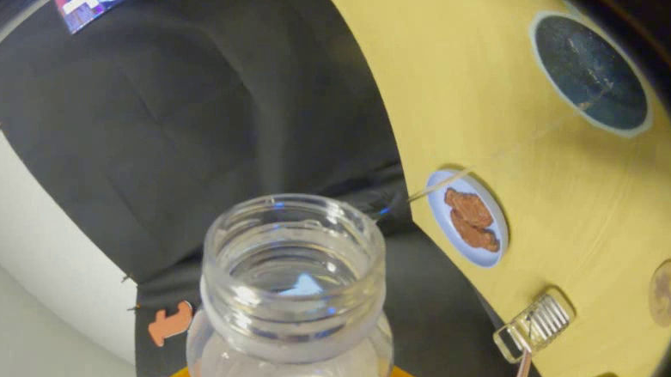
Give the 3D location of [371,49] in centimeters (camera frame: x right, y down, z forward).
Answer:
(8.7, -34.4, 53.0)

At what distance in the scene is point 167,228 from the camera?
1195 millimetres

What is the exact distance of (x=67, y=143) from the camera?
0.875 m

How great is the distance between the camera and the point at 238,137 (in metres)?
1.056

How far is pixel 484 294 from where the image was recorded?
0.570m

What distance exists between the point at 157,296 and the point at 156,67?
1288mm

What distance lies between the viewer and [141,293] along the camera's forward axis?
1242 mm

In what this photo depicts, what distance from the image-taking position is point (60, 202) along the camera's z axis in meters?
1.002

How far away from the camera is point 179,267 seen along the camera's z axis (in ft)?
4.143

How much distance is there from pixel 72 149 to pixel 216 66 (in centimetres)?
83.3

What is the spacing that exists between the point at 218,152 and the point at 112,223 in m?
0.766

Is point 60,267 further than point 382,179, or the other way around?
point 60,267

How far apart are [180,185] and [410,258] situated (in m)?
0.982

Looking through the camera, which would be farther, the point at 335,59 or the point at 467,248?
the point at 335,59

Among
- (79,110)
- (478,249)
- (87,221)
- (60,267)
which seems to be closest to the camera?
(478,249)

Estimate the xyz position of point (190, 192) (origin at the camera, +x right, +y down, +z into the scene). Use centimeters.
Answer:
(-63.2, -0.1, 112.9)

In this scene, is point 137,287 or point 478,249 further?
point 137,287

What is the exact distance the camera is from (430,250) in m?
0.803

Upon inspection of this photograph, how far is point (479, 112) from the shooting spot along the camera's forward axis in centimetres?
36.4

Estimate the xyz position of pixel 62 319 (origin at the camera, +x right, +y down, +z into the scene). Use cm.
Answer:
(-292.1, 143.1, 159.9)

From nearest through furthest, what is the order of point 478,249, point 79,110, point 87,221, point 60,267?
1. point 478,249
2. point 79,110
3. point 87,221
4. point 60,267

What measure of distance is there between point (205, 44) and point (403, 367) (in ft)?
4.418

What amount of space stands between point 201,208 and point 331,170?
23.97 inches
